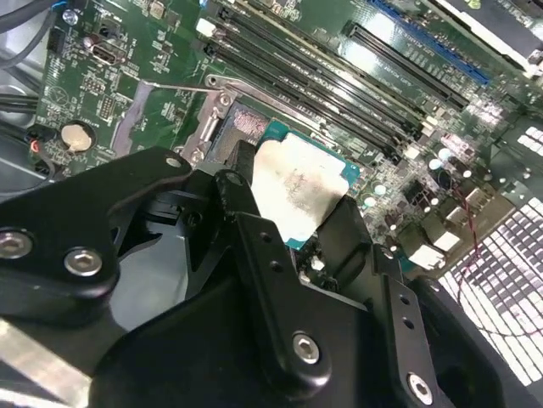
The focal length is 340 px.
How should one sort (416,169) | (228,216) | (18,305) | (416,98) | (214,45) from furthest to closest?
(416,169) > (416,98) > (214,45) > (228,216) > (18,305)

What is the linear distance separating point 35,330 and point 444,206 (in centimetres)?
26.5

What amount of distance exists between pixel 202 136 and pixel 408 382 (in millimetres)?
193

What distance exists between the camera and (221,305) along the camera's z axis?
7.2cm

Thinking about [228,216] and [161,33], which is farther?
[161,33]

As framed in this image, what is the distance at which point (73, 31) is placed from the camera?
0.199m

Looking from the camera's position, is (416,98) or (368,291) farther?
(416,98)

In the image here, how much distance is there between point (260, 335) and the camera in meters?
0.064

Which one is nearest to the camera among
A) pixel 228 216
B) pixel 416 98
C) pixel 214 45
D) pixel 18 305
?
pixel 18 305

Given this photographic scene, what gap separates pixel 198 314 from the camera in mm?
68

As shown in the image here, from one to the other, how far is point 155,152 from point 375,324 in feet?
0.263

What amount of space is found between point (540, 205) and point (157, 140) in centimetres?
25.3

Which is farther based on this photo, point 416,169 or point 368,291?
point 416,169

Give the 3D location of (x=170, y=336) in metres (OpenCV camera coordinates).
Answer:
(-0.018, 0.024, 0.061)

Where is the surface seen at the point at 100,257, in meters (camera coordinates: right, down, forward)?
(-0.032, 0.011, 0.063)

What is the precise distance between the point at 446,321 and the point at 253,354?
6.6cm

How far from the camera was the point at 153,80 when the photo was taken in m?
0.213

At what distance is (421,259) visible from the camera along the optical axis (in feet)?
0.830

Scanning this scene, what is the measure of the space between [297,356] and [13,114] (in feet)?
0.913

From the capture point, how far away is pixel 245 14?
189 mm

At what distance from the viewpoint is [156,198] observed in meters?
0.098

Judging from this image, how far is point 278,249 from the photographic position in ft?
0.279

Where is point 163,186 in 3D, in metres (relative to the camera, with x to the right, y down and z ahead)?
(-0.030, -0.004, 0.094)
